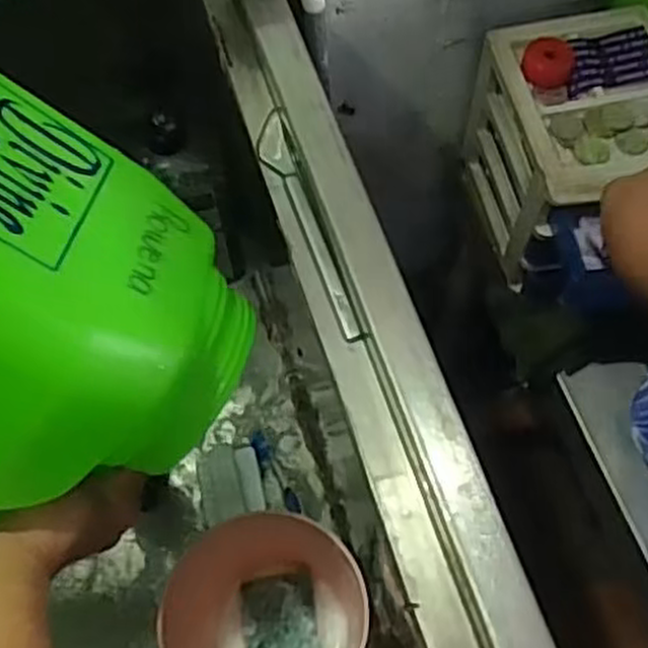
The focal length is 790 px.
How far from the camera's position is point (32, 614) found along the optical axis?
1.304 feet

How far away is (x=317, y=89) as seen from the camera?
47.5 cm

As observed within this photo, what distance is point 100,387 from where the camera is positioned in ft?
1.206

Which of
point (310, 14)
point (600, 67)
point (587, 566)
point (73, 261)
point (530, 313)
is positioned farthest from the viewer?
point (587, 566)

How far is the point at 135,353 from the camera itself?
0.366 m

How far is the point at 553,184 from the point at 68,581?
548mm

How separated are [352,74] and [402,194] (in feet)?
0.669

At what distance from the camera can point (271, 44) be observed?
0.491m

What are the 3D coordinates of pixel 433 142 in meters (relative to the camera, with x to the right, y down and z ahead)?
(0.102, -0.169, 0.738)

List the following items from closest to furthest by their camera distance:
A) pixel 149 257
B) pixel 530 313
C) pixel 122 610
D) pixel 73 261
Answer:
1. pixel 73 261
2. pixel 149 257
3. pixel 530 313
4. pixel 122 610

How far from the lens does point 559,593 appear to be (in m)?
1.103

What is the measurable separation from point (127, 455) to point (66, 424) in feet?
0.137

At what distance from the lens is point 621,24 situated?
60.7cm

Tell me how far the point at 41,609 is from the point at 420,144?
50.7 centimetres

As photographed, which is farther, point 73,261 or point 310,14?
point 310,14

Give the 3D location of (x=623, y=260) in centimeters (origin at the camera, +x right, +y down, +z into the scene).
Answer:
(17.6, -3.8, 46.0)

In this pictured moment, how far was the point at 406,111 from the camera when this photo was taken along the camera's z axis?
0.693 m

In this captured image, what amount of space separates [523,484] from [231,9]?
807 millimetres

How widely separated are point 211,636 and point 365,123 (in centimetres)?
45.7

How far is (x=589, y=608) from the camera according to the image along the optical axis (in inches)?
42.91

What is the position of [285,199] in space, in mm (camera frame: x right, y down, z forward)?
(-23, -74, 475)

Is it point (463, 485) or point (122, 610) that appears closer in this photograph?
point (463, 485)

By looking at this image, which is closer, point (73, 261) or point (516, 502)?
point (73, 261)
